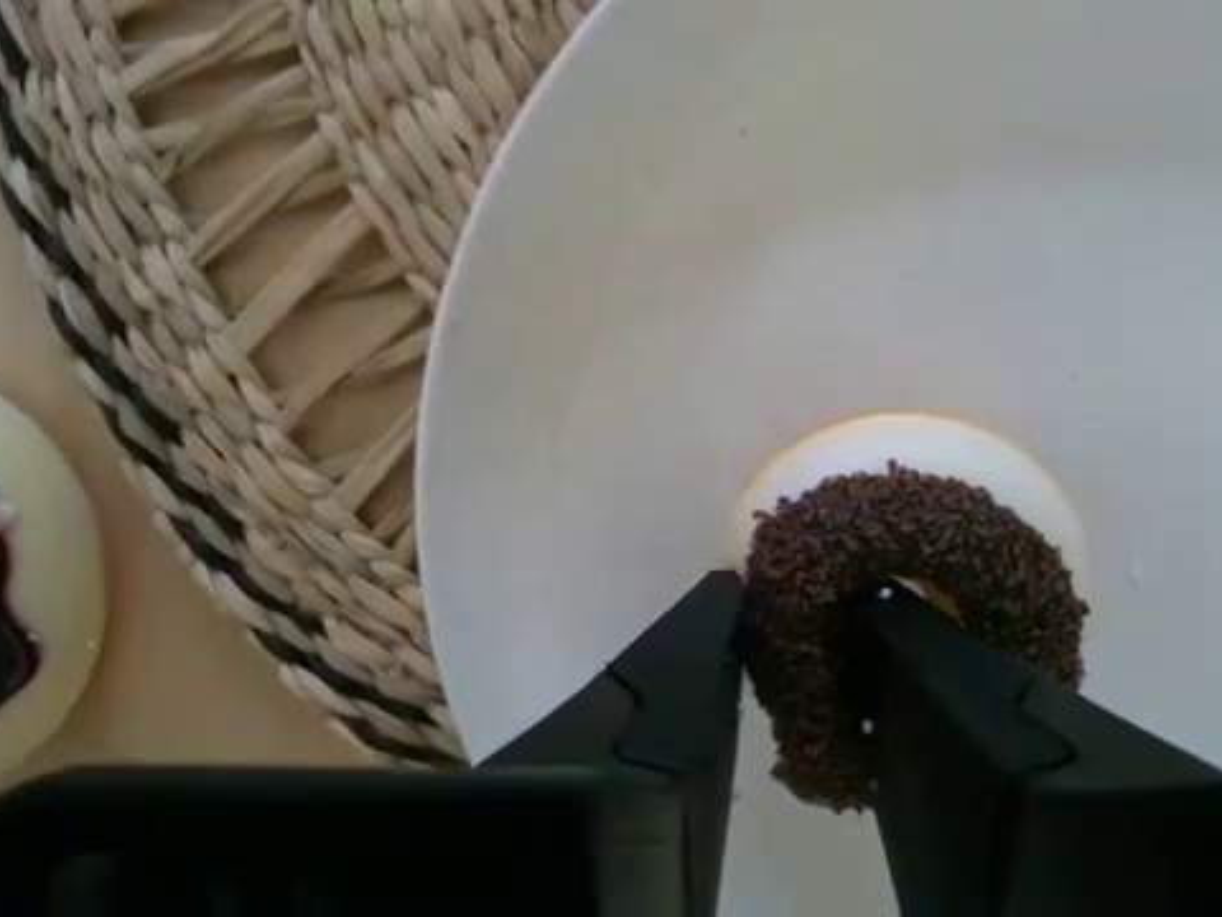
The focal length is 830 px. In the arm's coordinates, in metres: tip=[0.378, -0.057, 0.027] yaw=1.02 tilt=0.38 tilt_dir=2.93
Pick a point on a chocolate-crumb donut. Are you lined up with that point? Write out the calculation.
Chocolate-crumb donut: at (905, 523)
Going straight down, the gripper lands at: (798, 610)
Offset right in the image ≈ 0.013 m
Offset up in the image ≈ 0.011 m
Image right, in the arm's axes = (cos(yaw), sin(yaw)) = (cos(1.02), sin(1.02)) = (0.523, 0.852)
Image up, in the arm's axes = (-sin(yaw), cos(yaw)) = (-0.852, 0.523)
Move = offset right × image right + offset up × image up = 0.013 × (0.523, 0.852) + 0.011 × (-0.852, 0.523) = (-0.003, 0.017) m
Target = tip + move = (0.378, -0.057) + (-0.003, 0.017) = (0.375, -0.040) m
Distance to move = √((-0.003)² + 0.017²) = 0.017 m
Lined up (within 0.02 m)? 0.017 < 0.02, so yes
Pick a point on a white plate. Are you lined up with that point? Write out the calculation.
White plate: at (1126, 230)
Going straight down, the gripper lands at: (798, 610)
Offset right in the image ≈ 0.048 m
Offset up in the image ≈ 0.054 m
Image right, in the arm's axes = (cos(yaw), sin(yaw)) = (cos(1.02), sin(1.02)) = (0.523, 0.852)
Image up, in the arm's axes = (-sin(yaw), cos(yaw)) = (-0.852, 0.523)
Move = offset right × image right + offset up × image up = 0.048 × (0.523, 0.852) + 0.054 × (-0.852, 0.523) = (-0.021, 0.069) m
Target = tip + move = (0.378, -0.057) + (-0.021, 0.069) = (0.357, 0.012) m
Distance to move = √((-0.021)² + 0.069²) = 0.072 m
Lined up (within 0.02 m)? 0.072 ≥ 0.02, so no
